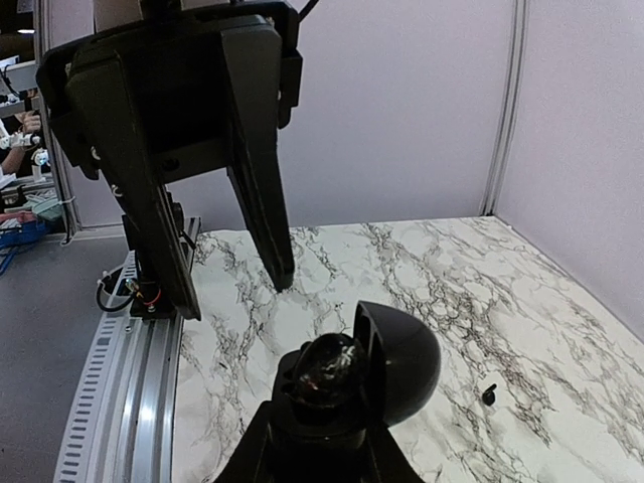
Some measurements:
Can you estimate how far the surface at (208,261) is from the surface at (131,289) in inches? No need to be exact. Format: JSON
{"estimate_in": 6}
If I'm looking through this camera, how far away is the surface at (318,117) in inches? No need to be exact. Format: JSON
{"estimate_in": 27}
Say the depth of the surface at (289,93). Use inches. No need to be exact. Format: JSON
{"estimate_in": 6}
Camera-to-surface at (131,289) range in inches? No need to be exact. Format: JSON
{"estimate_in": 19}
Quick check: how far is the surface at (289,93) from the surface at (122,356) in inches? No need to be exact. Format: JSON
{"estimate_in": 15}
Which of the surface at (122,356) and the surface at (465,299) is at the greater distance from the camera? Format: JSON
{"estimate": "surface at (465,299)"}
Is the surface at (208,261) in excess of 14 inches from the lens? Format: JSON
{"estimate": true}
